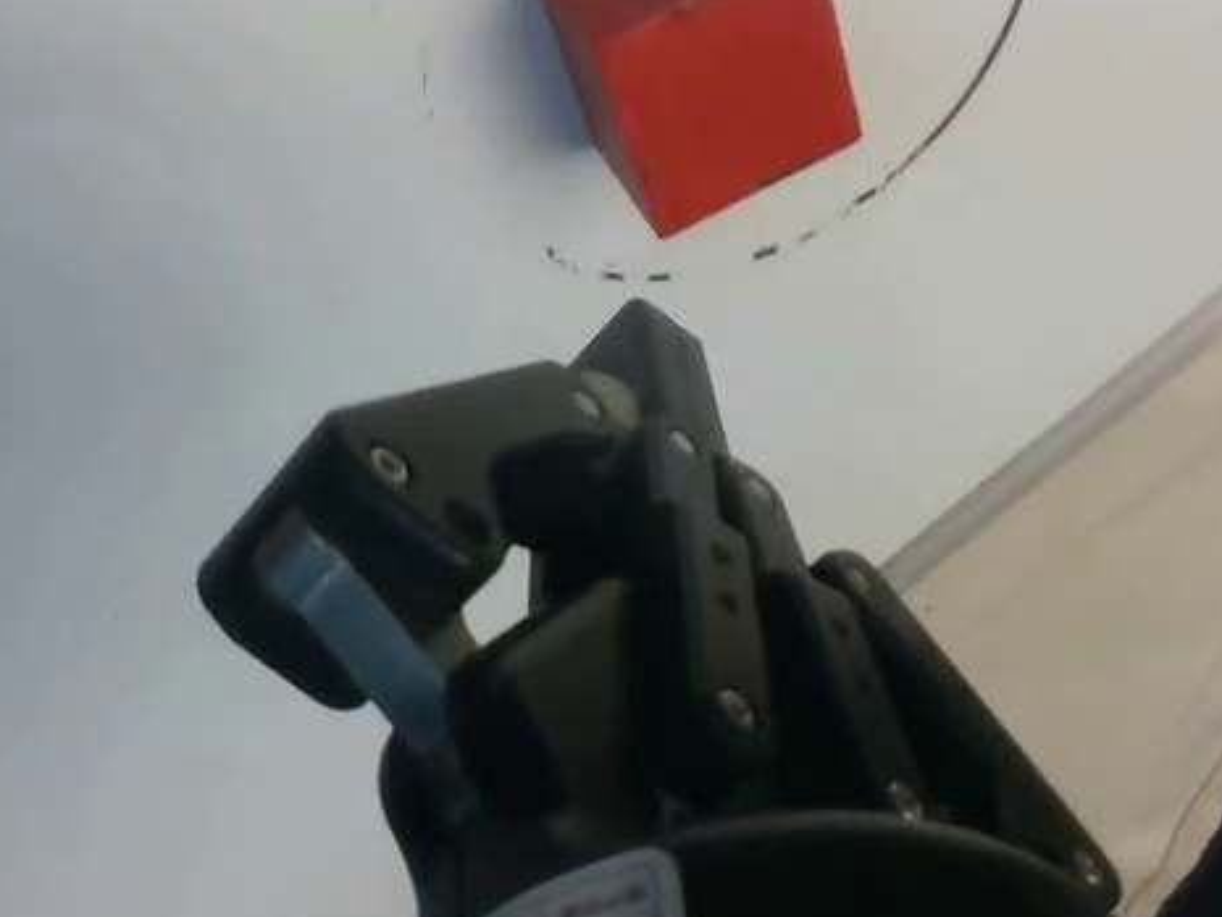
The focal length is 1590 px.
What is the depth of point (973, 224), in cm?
45.1
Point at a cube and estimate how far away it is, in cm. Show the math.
Position in the image: (705, 59)
Endpoints: (582, 102), (835, 12)
Span in the image = √((835 − 582)² + (102 − 12)²) = 269 px
True span ≈ 6.0 cm
Depth = focal length × true span / span in the image = 1590 × 6.0 / 269 = 35.5 cm
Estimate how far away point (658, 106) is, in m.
0.344
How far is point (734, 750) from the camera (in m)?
0.145
